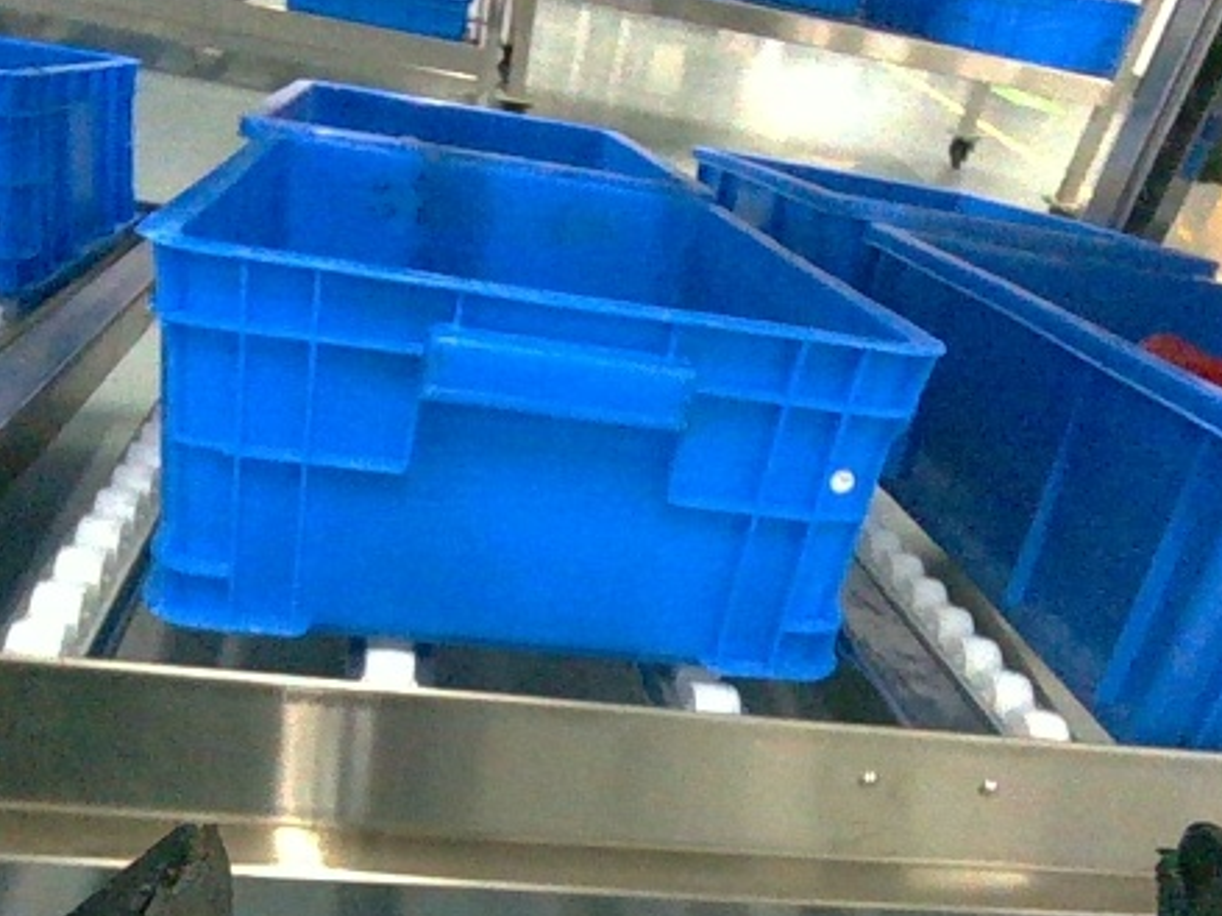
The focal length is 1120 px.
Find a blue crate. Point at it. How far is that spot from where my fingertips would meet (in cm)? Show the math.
Where the fingertips would meet: at (650, 853), depth ≈ 10.1 cm
Blue crate: at (488, 399), depth ≈ 42.4 cm
Forward = object depth - fingertip depth = 42.4 - 10.1 = 32.3 cm
Right of the fingertips ≈ -3.3 cm
Down from the fingertips ≈ -10.0 cm
Total distance = sqrt(forward^2 + right^2 + down^2) = sqrt(32.3^2 + (-3.3)^2 + (-10.0)^2) = 34.0 cm
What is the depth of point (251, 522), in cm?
45.7
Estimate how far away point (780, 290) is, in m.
0.638
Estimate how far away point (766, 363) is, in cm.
44.9
